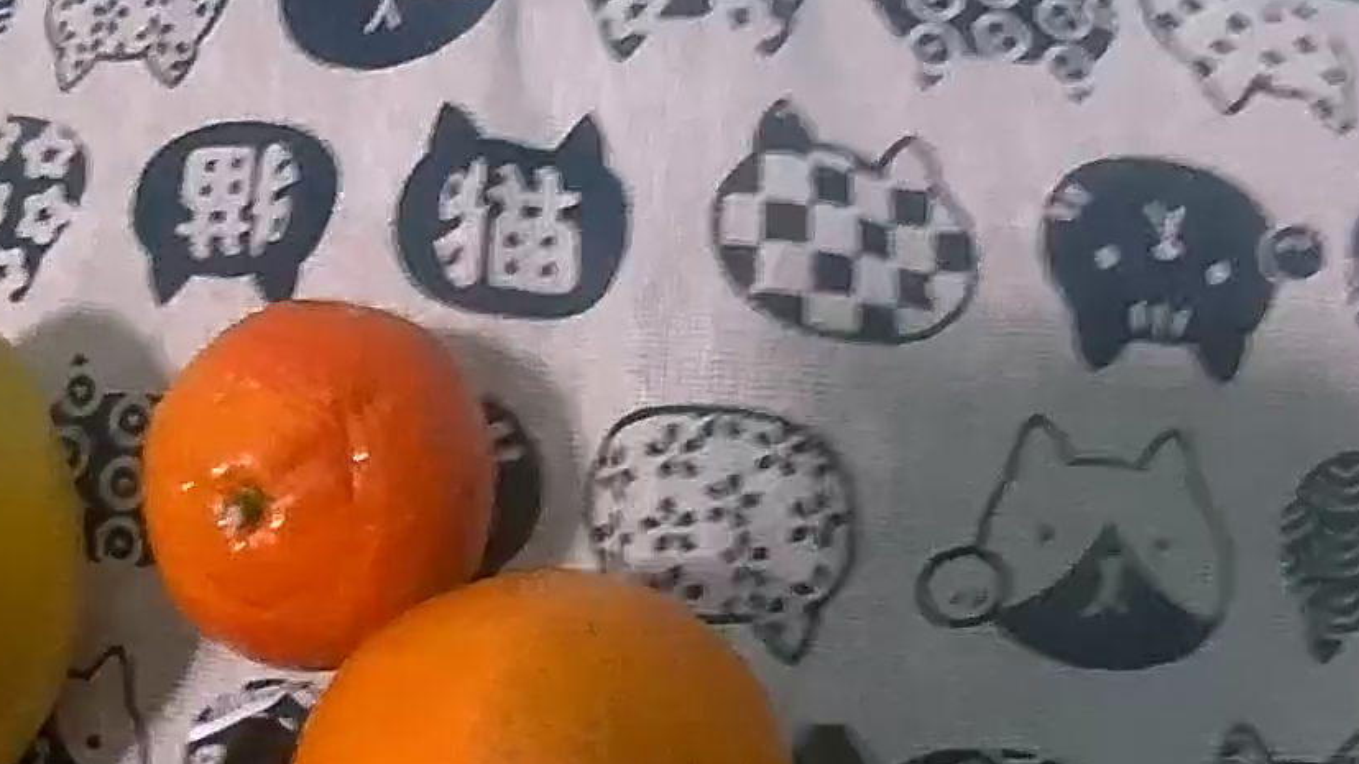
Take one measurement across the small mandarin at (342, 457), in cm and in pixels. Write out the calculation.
Real span ≈ 4.4 cm
Opposite edges: (161, 575), (465, 379)
Apparent span = √((465 − 161)² + (575 − 379)²) = 362 px
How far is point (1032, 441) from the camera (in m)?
0.136
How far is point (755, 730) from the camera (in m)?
0.096
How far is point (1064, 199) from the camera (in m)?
0.133
